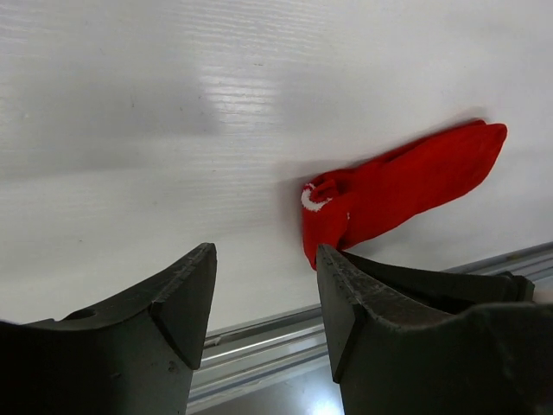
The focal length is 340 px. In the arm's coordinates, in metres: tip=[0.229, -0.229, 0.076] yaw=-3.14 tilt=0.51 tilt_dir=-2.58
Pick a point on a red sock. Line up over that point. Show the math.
Red sock: at (352, 205)
Spot straight below the gripper: (219, 179)
Error right in the image ≈ 0.093 m
Error up in the image ≈ -0.040 m
Image right, in the arm's axes = (cos(yaw), sin(yaw)) = (cos(-3.14), sin(-3.14)) = (-1.000, -0.002)
Image up, in the arm's axes = (-sin(yaw), cos(yaw)) = (0.002, -1.000)
Move = error right × image right + error up × image up = 0.093 × (-1.000, -0.002) + (-0.040) × (0.002, -1.000) = (-0.093, 0.040) m
Target = tip + move = (0.229, -0.229) + (-0.093, 0.040) = (0.136, -0.189) m
Distance to move = √((-0.093)² + 0.040²) = 0.101 m
Already lined up (within 0.02 m)? 0.101 ≥ 0.02, so no
